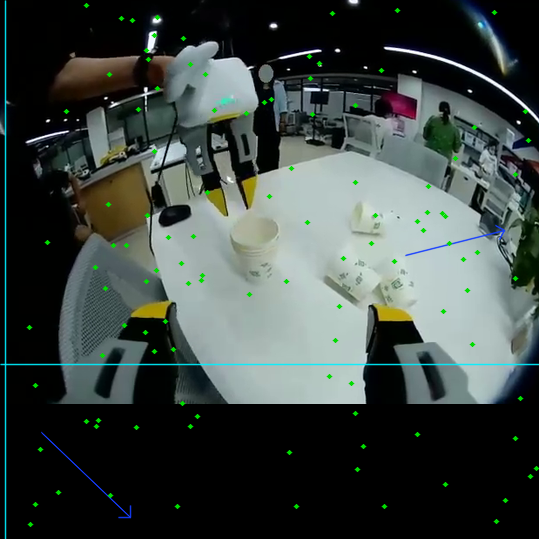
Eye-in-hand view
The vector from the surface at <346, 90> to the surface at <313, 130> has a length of 67 in.
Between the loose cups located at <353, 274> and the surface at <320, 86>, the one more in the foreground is the loose cups located at <353, 274>.
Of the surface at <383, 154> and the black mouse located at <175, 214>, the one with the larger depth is the surface at <383, 154>.
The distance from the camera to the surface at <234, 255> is 14 in.
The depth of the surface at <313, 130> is 164 in.
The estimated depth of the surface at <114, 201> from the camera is 51 in.
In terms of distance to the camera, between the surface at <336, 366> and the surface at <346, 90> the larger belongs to the surface at <346, 90>.
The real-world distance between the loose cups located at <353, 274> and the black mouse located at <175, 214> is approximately 18 in.
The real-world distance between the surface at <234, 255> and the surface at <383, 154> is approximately 41 in.
